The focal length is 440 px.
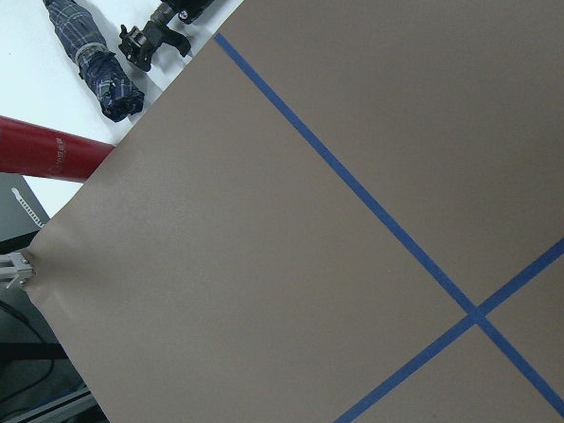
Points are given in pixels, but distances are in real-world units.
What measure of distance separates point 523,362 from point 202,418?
327 millimetres

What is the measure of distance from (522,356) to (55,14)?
0.738m

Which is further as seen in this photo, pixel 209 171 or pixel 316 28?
pixel 209 171

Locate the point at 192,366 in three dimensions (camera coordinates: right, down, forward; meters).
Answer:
(-0.098, 0.171, 0.488)

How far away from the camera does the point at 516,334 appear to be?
38.1cm

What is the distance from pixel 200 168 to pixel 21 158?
204 millimetres

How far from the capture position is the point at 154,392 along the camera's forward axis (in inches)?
19.79

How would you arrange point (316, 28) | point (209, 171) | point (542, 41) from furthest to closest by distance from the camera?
1. point (209, 171)
2. point (316, 28)
3. point (542, 41)

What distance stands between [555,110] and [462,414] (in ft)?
0.923

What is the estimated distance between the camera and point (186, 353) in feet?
1.612

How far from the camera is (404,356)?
1.351ft

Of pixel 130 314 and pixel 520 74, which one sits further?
pixel 130 314

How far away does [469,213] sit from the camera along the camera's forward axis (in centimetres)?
39.8

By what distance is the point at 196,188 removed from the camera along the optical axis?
19.53 inches

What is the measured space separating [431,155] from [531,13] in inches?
5.97

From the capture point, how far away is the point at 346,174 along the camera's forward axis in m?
0.438

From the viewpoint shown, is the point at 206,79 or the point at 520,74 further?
the point at 206,79

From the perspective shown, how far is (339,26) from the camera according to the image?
1.468 feet

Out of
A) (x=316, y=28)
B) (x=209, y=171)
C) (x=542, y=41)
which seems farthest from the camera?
(x=209, y=171)

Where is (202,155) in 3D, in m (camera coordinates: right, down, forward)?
(-0.089, -0.063, 0.495)

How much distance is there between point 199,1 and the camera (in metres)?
0.588

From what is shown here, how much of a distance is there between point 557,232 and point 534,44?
0.168 m

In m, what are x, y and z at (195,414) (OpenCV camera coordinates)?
(-0.095, 0.222, 0.484)
